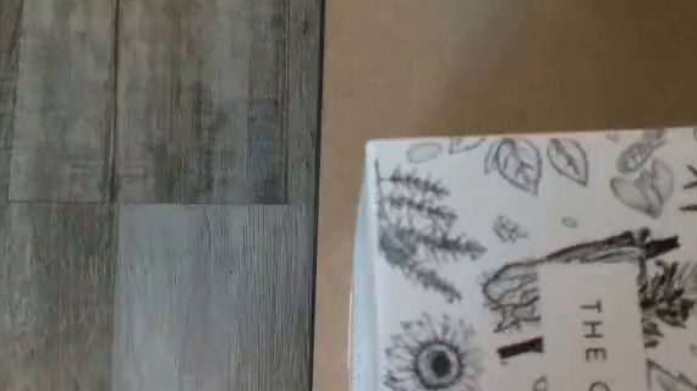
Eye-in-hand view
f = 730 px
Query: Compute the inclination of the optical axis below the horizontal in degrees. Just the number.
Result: 83
